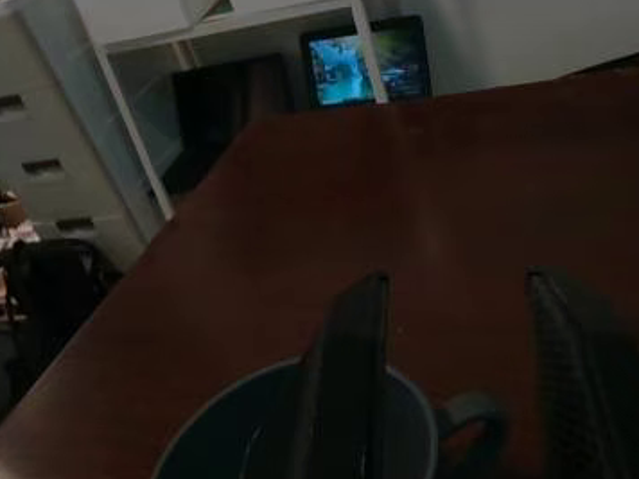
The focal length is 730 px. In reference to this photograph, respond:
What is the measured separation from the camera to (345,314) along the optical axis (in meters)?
0.090

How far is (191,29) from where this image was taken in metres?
1.271

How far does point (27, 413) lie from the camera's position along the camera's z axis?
43.2 centimetres

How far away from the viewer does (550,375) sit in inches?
3.36

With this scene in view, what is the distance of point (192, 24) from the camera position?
1267 millimetres

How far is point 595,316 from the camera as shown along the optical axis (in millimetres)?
85

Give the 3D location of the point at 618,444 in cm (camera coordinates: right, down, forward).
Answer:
(2.8, 1.9, 6.8)

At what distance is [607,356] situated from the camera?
0.255 feet

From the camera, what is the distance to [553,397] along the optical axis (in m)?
0.083

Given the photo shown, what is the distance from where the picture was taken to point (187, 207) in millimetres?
565
